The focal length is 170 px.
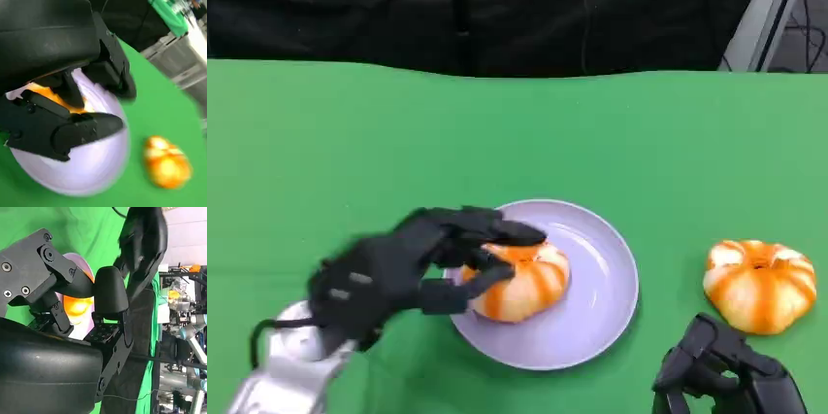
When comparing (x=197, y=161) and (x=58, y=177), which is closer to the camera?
(x=58, y=177)

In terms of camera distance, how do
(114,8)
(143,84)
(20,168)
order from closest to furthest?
(20,168) → (143,84) → (114,8)

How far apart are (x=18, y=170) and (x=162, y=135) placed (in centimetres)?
39.6

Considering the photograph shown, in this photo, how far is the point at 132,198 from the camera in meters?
0.314

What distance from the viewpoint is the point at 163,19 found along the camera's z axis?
886mm

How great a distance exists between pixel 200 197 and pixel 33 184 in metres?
0.514

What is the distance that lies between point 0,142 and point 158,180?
0.309 m

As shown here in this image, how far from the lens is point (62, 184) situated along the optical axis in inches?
8.53

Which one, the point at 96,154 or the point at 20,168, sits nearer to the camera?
the point at 20,168

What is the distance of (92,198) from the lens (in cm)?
25.7

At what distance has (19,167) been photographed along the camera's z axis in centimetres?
20.1

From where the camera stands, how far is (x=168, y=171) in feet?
1.178

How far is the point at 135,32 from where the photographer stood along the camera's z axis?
95.8 centimetres

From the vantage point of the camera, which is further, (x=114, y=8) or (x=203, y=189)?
(x=114, y=8)

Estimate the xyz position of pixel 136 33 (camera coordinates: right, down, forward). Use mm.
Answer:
(187, -397, 963)

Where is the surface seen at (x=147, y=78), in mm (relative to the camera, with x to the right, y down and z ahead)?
(145, -82, 560)

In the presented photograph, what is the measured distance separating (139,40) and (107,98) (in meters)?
0.774

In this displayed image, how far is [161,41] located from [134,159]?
0.848 m

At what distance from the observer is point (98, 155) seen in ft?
0.939

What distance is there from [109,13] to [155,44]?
0.330m

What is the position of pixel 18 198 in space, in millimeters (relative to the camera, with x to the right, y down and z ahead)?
(-95, 107, 189)

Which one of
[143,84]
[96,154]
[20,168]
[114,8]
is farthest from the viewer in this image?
[114,8]

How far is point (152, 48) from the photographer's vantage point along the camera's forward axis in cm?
104.0
